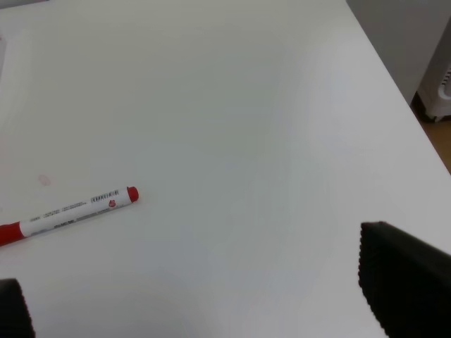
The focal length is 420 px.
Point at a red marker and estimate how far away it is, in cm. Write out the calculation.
Pixel: (68, 211)
Endpoints: (65, 207), (70, 223)
Size in pixels = sqrt((70 - 65)^2 + (223 - 207)^2) = 17 px
Real size: about 1.6 cm
Depth = focal length * real size / size in pixels = 420 * 1.6 / 17 = 39.5 cm
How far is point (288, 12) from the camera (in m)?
0.59
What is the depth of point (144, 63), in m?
0.54
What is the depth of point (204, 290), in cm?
35.2
